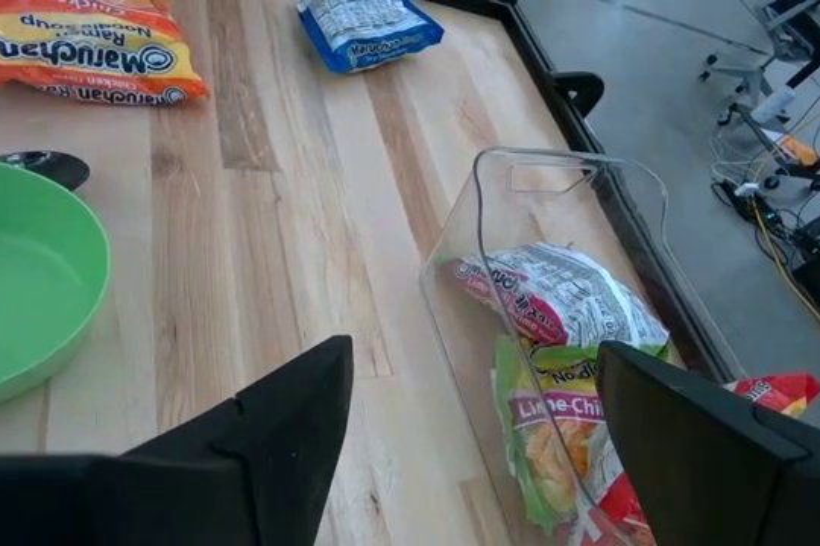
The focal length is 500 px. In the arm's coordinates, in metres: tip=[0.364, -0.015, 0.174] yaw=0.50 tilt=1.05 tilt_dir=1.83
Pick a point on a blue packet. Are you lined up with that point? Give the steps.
Blue packet: at (365, 32)
Spot straight below the gripper: (306, 519)
Offset right in the image: about -0.019 m (measured parallel to the ground, though from here the point appears right of the landing spot)
Offset up in the image: about 0.380 m
Image right, in the arm's axes = (cos(yaw), sin(yaw)) = (cos(0.50), sin(0.50)) = (0.878, 0.479)
Image up, in the arm's axes = (-sin(yaw), cos(yaw)) = (-0.479, 0.878)
Move = offset right * image right + offset up * image up = -0.019 * (0.878, 0.479) + 0.380 * (-0.479, 0.878) = (-0.199, 0.325) m
New position = tip + move = (0.364, -0.015) + (-0.199, 0.325) = (0.165, 0.310) m
Distance to move = sqrt((-0.199)^2 + 0.325^2) = 0.381 m
Lined up (within 0.02 m)? 0.381 >= 0.02, so no
